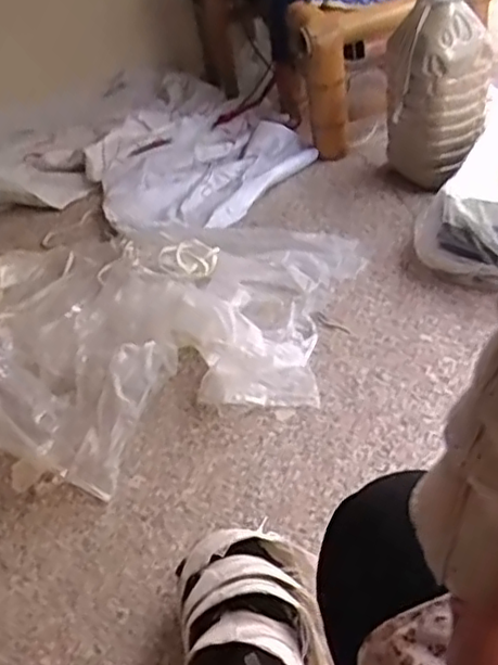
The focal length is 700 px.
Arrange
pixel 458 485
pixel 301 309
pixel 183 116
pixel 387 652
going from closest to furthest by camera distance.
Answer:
1. pixel 458 485
2. pixel 387 652
3. pixel 301 309
4. pixel 183 116

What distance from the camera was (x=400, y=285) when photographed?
4.339 ft

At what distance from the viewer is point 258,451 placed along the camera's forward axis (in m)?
1.063

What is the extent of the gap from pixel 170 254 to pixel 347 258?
1.176 feet

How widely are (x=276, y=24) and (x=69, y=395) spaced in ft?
3.595

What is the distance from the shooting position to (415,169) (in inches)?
64.84

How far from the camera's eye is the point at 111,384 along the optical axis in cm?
115.7

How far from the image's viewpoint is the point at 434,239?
127.9cm

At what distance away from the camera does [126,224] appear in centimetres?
158.1

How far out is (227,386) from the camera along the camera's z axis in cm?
113.9

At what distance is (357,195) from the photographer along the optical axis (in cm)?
165.0

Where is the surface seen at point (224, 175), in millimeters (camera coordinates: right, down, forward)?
(-59, -385, 1744)

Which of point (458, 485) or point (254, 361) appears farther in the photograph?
point (254, 361)

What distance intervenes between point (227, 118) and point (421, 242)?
0.870m

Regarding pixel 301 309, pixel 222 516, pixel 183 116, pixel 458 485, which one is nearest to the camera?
pixel 458 485

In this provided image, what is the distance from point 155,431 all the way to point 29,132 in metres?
1.483

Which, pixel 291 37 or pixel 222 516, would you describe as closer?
pixel 222 516

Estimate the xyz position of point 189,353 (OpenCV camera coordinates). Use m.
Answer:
(-0.106, 0.038, 1.264)

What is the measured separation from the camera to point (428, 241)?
128.9 cm

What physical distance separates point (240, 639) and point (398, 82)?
1.232m

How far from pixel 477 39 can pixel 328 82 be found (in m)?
0.354

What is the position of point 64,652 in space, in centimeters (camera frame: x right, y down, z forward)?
(-23.0, 39.9, 86.7)

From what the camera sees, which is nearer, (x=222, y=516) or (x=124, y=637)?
(x=124, y=637)
